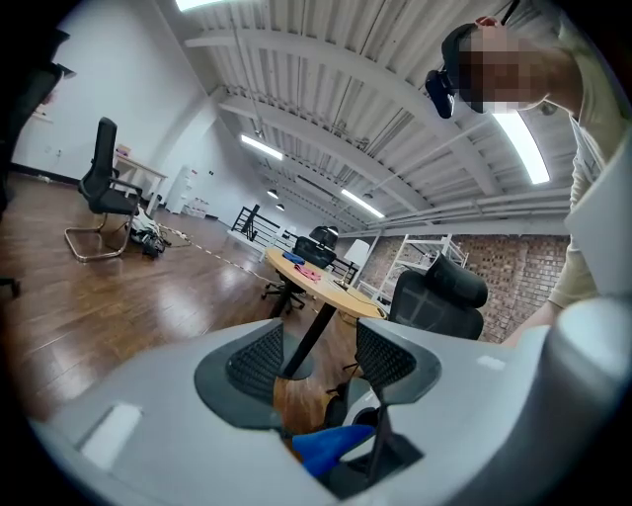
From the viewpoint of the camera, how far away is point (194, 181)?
2.708 meters

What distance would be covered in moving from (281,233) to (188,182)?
8.266 feet

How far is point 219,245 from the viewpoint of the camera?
269.0 centimetres

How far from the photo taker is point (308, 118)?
2228mm

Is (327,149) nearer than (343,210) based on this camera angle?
Yes

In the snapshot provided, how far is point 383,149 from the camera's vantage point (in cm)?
216.7

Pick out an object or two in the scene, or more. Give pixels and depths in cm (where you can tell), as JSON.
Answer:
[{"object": "chair", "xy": [436, 297], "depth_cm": 48.2}, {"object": "cloth", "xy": [331, 448]}]

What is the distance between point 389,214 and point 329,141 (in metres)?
2.874

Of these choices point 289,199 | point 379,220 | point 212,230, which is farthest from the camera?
point 289,199

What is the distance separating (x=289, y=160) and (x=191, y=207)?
313.2 centimetres

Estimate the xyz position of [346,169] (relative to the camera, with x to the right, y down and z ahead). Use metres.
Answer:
(0.696, -1.927, 3.326)

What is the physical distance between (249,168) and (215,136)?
7.530 ft

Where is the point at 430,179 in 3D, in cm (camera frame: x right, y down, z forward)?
(200.3, -124.0, 213.6)

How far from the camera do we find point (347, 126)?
6.757 feet

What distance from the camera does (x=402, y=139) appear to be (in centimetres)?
175.4

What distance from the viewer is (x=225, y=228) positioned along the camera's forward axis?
460.1 cm

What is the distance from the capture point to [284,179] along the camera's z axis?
5.076 metres

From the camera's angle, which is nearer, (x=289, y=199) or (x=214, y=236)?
(x=214, y=236)
